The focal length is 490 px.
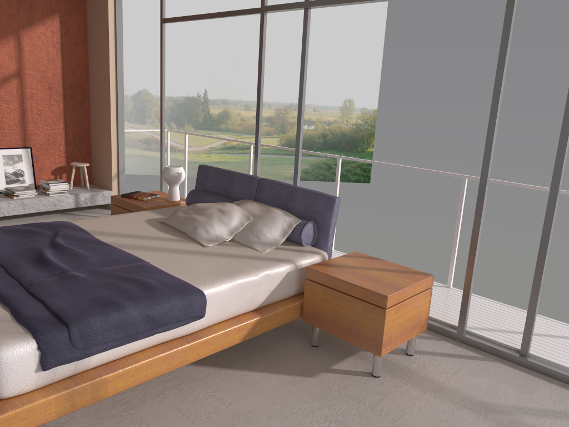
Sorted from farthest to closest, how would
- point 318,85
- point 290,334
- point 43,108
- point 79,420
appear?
point 318,85
point 43,108
point 290,334
point 79,420

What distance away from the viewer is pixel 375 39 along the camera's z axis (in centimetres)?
2310

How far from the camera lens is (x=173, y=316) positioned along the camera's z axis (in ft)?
8.46

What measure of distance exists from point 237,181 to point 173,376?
1923 mm

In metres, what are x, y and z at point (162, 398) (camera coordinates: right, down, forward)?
(-0.67, 1.01, 2.69)

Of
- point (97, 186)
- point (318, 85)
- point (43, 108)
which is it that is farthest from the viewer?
point (318, 85)

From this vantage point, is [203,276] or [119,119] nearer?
[203,276]

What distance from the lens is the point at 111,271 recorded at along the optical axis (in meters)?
2.87

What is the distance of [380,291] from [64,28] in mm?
5627

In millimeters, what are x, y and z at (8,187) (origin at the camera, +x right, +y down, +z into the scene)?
(-3450, -330, 6162)

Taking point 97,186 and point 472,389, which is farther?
point 97,186

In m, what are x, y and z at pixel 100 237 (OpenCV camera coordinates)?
(-1.33, 0.18, 3.57)

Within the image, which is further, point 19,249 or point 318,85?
point 318,85

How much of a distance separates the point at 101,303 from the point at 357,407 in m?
1.47

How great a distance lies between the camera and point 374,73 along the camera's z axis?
76.9 ft

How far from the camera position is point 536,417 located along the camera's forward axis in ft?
8.93

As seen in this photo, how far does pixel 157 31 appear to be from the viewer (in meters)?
21.9

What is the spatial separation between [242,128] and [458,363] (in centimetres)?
2094

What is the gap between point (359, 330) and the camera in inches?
118

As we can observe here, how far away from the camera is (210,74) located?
890 inches

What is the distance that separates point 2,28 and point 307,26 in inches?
156

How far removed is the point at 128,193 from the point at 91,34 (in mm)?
2810

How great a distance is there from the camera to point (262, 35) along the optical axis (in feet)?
14.8
